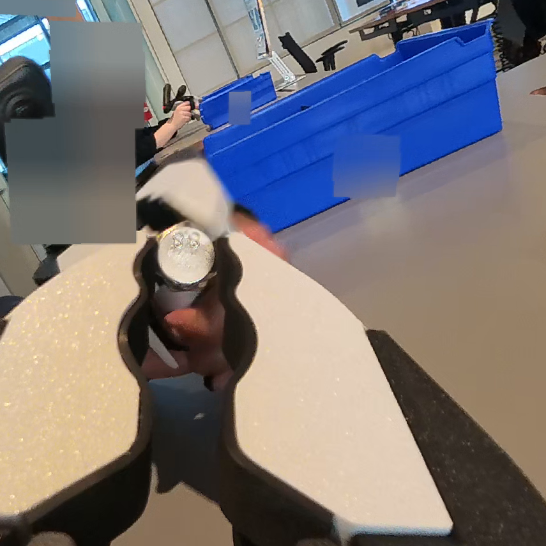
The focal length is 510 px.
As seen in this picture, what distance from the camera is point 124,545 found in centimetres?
23.0

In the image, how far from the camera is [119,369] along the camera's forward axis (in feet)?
0.267

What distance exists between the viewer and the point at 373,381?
0.089 m

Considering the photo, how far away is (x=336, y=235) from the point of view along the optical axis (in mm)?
473

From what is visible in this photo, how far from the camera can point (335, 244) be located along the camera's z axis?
1.491ft

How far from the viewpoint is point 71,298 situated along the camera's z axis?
95 mm

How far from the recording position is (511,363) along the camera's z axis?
25.2 cm

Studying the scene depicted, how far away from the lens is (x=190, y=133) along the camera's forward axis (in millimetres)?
2425
